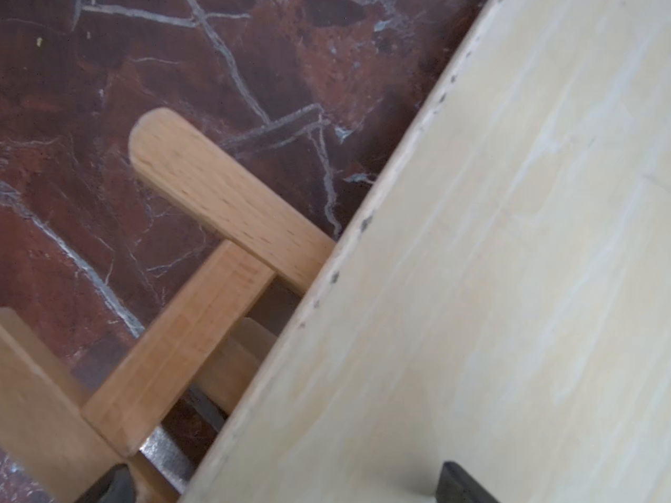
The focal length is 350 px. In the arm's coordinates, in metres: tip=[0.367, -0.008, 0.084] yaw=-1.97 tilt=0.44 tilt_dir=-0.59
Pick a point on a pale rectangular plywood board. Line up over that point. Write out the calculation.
Pale rectangular plywood board: at (537, 326)
Spot straight below the gripper: (284, 480)
Error right in the image: about 0.078 m
Error up in the image: about 0.036 m
Image right, in the arm's axes = (cos(yaw), sin(yaw)) = (cos(-1.97), sin(-1.97)) = (-0.389, -0.921)
Image up, in the arm's axes = (-sin(yaw), cos(yaw)) = (0.921, -0.389)
Move = error right * image right + error up * image up = 0.078 * (-0.389, -0.921) + 0.036 * (0.921, -0.389) = (0.003, -0.086) m
Target = tip + move = (0.367, -0.008) + (0.003, -0.086) = (0.370, -0.094) m
Distance to move = sqrt(0.003^2 + (-0.086)^2) = 0.086 m
Lined up to begin with (within 0.02 m)? 0.086 >= 0.02, so no
